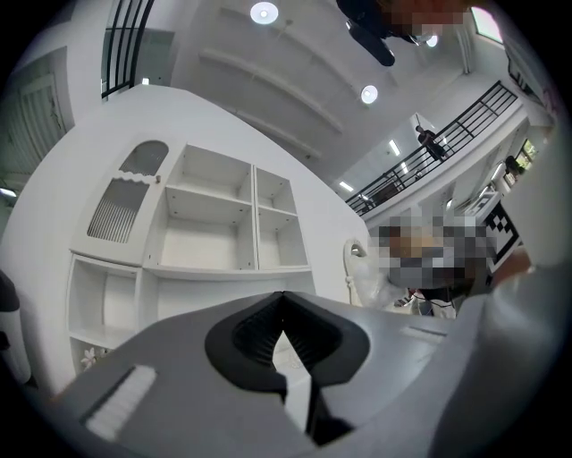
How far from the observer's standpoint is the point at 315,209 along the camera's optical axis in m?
1.42

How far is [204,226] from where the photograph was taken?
68.2 centimetres

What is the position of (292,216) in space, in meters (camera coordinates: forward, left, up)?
(0.776, -0.051, 0.066)

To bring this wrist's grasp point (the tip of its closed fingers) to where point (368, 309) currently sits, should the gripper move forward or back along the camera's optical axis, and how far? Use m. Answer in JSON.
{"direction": "back", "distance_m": 0.039}

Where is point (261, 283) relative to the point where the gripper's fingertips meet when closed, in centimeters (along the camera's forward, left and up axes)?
(62.2, 13.6, -26.5)

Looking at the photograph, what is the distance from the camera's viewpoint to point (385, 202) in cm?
357.2

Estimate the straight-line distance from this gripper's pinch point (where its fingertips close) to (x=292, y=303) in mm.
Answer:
16

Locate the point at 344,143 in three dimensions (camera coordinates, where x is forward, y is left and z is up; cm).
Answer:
(444.6, -232.7, 322.3)

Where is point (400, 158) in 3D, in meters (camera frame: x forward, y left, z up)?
(4.146, -4.783, 2.813)

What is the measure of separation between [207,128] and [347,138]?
510.6 centimetres

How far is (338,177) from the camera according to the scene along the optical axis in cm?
533.5

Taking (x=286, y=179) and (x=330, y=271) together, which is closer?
(x=286, y=179)

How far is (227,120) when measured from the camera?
1.31 metres

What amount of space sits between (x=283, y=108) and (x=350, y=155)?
3082 mm

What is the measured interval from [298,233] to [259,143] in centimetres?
129.0

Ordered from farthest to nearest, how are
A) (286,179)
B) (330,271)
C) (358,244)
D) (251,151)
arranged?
(358,244) → (251,151) → (330,271) → (286,179)

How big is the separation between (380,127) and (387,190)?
2.54 metres

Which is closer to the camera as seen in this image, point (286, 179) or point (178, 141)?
point (178, 141)

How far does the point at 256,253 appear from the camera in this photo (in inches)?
20.97

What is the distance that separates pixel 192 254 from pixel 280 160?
136.2cm

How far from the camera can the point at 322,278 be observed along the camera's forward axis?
1009mm

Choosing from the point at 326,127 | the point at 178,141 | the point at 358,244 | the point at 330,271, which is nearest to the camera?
the point at 178,141

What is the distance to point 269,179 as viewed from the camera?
2.906 feet

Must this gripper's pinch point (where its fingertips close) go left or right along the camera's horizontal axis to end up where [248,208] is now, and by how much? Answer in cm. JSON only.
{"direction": "left", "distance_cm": 18.5}

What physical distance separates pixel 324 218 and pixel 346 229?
17.10 inches

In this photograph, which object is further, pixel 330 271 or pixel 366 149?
pixel 366 149

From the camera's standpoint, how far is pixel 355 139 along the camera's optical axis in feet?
14.03
